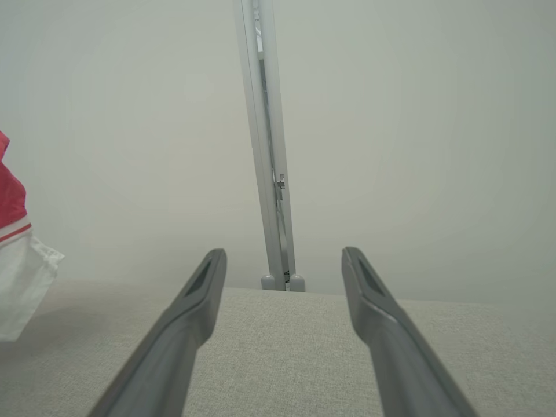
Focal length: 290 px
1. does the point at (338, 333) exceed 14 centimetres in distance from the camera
yes
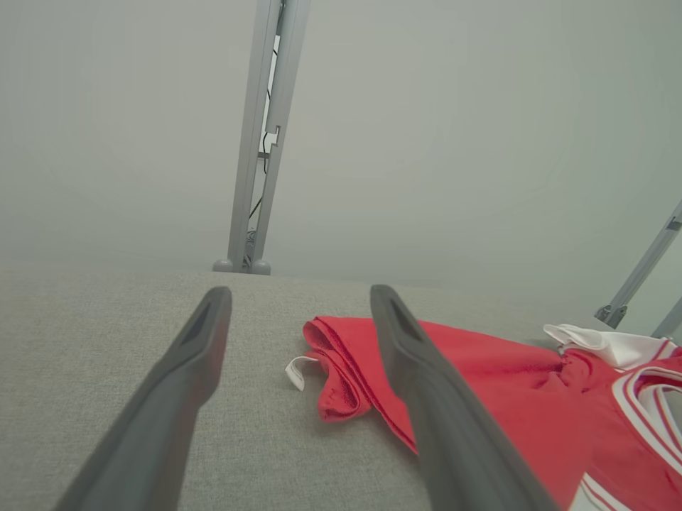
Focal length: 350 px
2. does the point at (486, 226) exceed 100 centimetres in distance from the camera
no
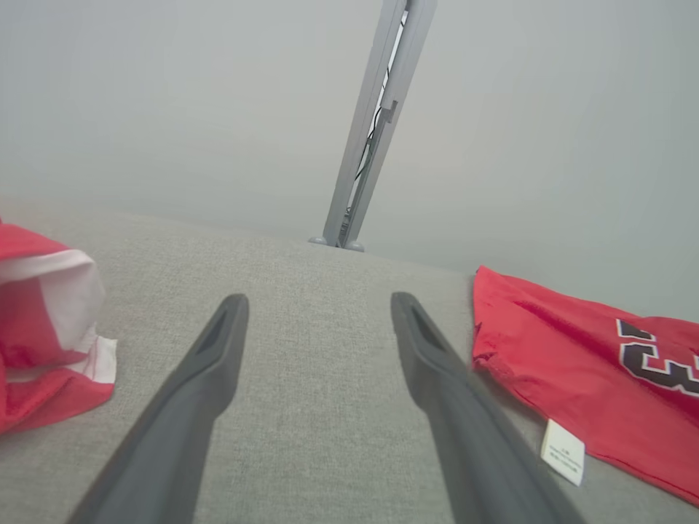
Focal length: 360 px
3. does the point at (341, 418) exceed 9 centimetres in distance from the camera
yes
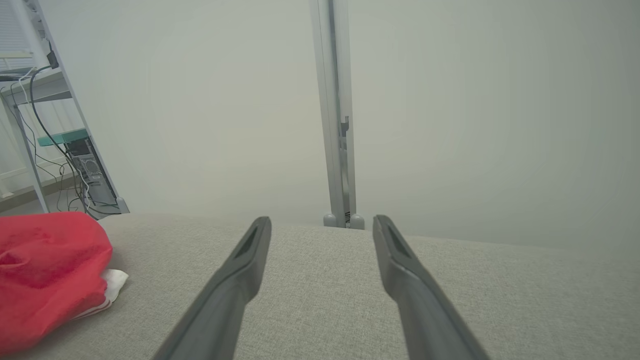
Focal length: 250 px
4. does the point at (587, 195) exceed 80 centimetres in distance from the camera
no
